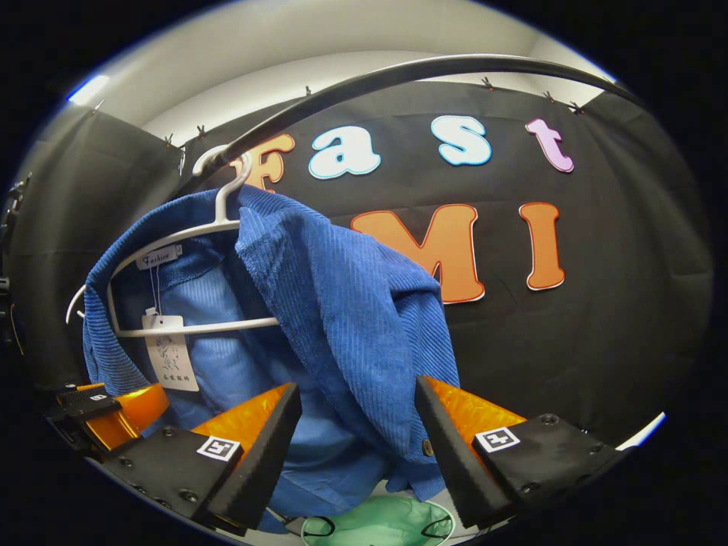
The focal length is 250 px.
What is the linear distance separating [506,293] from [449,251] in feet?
0.755

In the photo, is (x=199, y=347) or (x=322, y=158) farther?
(x=322, y=158)

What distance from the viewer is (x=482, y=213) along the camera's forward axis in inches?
25.54

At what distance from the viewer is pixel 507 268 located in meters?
0.633

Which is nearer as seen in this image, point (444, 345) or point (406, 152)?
point (444, 345)

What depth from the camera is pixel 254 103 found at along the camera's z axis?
0.752 metres

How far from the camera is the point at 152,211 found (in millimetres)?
147

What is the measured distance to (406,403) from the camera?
155 millimetres

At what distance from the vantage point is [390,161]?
0.698 meters

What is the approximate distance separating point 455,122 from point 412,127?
0.161 meters

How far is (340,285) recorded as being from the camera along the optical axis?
0.181 meters

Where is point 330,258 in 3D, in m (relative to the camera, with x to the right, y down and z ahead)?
(-0.026, -0.012, 0.183)

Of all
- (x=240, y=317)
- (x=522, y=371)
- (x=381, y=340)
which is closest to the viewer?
(x=381, y=340)

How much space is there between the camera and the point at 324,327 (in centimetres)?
17.2

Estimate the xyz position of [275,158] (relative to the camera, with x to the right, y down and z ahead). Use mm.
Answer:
(-312, -472, 751)

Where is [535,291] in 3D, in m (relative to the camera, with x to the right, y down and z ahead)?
(0.529, 0.060, 0.615)

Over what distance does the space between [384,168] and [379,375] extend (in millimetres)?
708

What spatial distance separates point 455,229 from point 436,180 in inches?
7.24

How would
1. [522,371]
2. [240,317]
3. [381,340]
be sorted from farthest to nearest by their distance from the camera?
[522,371] → [240,317] → [381,340]

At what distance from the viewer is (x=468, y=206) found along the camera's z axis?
0.653m

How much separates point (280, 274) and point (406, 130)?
2.587 feet

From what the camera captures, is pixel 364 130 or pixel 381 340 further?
pixel 364 130

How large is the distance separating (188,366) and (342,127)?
0.892 m
